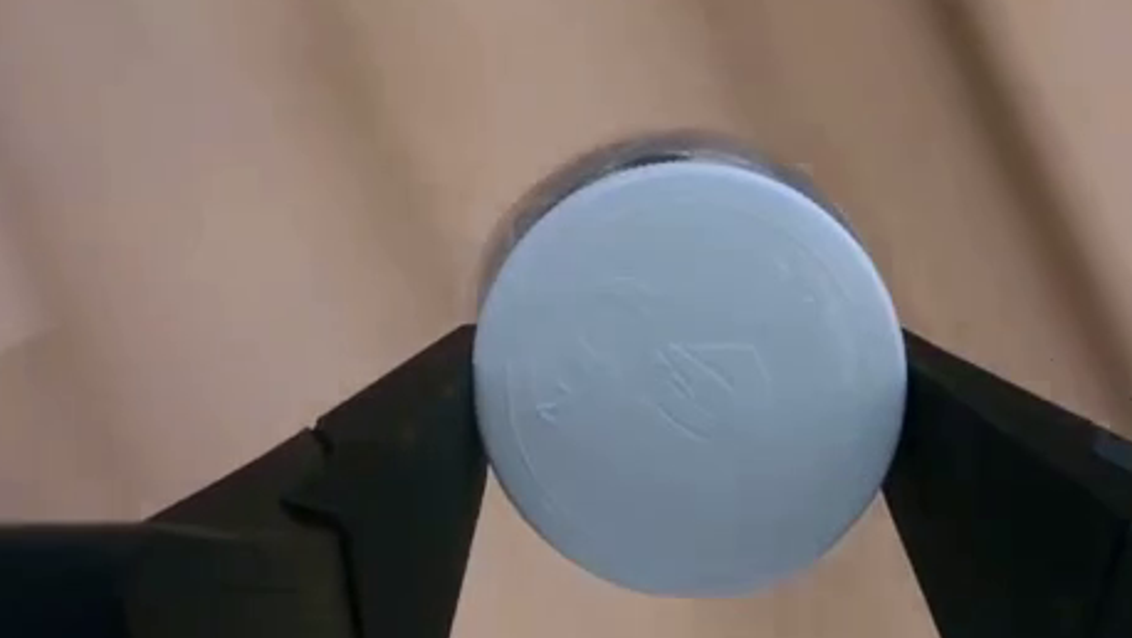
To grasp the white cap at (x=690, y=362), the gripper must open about 48 millimetres.
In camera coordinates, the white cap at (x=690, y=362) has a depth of 90 millimetres.
